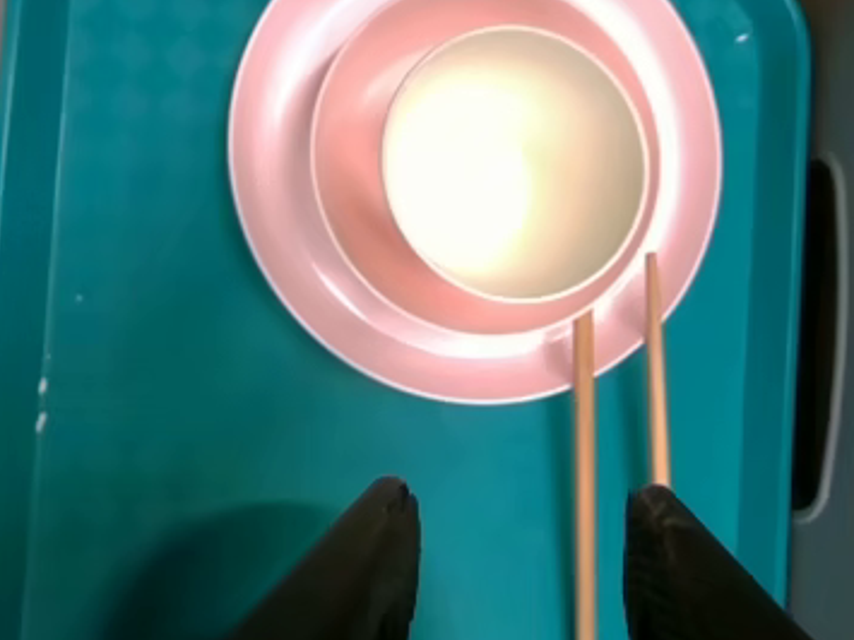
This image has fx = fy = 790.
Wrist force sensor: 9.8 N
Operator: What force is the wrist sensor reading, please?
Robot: The wrist force sensor reads 9.8 N.
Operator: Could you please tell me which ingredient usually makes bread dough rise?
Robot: Yeast
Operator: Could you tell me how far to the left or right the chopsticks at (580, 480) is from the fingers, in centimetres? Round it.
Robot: 2 to the right
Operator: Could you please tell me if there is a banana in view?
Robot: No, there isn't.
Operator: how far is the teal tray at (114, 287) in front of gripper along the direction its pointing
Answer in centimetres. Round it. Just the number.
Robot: 17
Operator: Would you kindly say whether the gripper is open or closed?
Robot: The gripper is open.
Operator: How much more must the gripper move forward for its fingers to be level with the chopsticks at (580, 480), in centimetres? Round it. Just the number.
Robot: 15
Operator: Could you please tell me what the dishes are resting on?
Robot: A teal tray
